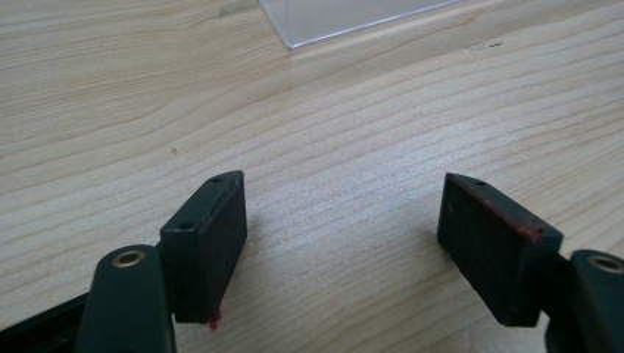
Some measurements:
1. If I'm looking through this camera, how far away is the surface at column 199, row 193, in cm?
approx. 7.6 centimetres
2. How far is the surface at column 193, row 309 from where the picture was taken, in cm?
approx. 6.5 centimetres
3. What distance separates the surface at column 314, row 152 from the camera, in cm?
approx. 12.2 centimetres
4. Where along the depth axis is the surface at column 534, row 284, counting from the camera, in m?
approx. 0.062 metres
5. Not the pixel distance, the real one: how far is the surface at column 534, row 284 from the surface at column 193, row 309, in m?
approx. 0.069 metres
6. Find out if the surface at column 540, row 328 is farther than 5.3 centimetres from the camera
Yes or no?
yes
